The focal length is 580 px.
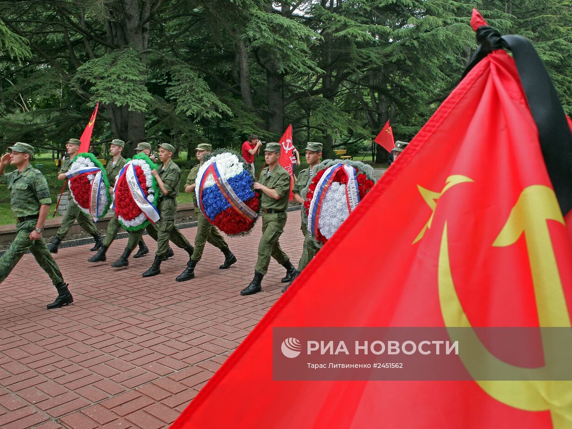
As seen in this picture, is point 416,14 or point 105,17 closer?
point 105,17

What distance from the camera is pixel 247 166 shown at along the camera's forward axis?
27.9ft

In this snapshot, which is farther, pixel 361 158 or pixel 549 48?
pixel 361 158

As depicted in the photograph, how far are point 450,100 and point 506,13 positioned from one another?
41.2 meters

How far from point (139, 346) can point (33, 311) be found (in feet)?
7.00

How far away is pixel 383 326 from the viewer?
157 centimetres

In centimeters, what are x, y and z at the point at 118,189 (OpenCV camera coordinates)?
(-282, -43, 964)

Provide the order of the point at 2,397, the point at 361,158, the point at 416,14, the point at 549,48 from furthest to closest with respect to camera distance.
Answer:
the point at 361,158 > the point at 549,48 > the point at 416,14 > the point at 2,397

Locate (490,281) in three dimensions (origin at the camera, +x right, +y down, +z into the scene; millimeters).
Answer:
(517, 169, 1467)

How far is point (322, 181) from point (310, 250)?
3.26ft

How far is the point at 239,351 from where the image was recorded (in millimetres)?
1614

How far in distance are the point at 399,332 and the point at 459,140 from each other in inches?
22.2

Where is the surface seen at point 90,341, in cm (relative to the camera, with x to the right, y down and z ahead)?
(-211, 137, 617)

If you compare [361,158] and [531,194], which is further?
[361,158]

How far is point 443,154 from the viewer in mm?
1628

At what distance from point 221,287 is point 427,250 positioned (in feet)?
23.5

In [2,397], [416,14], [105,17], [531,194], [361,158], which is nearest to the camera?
[531,194]

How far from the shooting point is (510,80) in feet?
5.37

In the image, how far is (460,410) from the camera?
4.72ft

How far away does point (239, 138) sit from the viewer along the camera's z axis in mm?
24726

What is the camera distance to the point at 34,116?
743 inches

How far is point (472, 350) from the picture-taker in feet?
4.75

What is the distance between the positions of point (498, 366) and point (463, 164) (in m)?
0.53
